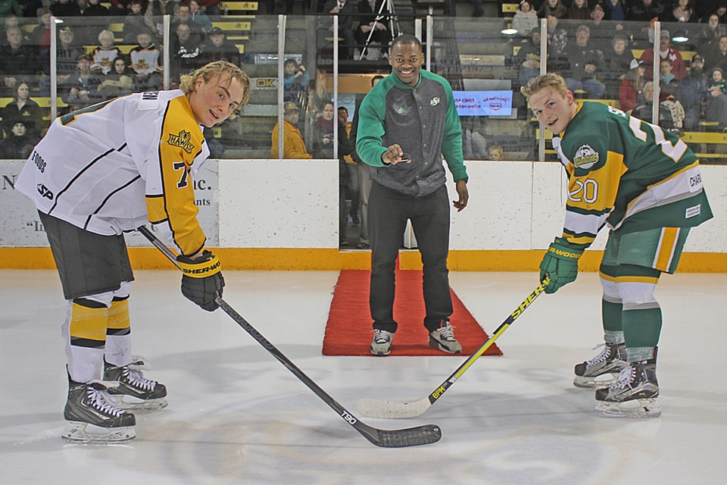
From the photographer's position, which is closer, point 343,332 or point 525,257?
point 343,332

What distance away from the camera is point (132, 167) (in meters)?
2.16

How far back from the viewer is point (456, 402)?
261 cm

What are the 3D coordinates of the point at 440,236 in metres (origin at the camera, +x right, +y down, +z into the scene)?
(0.33, -0.03, 3.40)

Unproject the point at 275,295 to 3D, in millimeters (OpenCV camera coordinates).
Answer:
(-548, 332, 4871)

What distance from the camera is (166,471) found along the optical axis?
1970 mm

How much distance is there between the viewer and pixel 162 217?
6.73 feet

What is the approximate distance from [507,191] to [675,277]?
1.39 meters

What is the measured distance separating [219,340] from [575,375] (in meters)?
1.59

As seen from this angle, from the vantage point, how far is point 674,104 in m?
6.23

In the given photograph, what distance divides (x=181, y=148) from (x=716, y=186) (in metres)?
5.08

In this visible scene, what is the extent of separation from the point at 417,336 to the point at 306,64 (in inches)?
125

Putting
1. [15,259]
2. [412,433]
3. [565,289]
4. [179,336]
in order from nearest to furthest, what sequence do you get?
[412,433] < [179,336] < [565,289] < [15,259]

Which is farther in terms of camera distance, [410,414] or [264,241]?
[264,241]

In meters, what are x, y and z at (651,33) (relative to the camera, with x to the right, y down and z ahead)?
(2.28, -1.65, 6.20)

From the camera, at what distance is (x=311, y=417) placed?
244 centimetres

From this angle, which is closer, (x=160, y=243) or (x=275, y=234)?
(x=160, y=243)

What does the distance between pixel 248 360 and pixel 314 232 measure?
9.40 ft

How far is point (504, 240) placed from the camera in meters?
6.01

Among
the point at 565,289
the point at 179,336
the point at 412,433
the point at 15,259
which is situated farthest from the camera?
the point at 15,259

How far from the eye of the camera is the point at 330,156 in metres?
6.16

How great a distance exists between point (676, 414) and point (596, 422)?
29 centimetres

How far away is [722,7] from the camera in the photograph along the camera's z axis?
7.52m
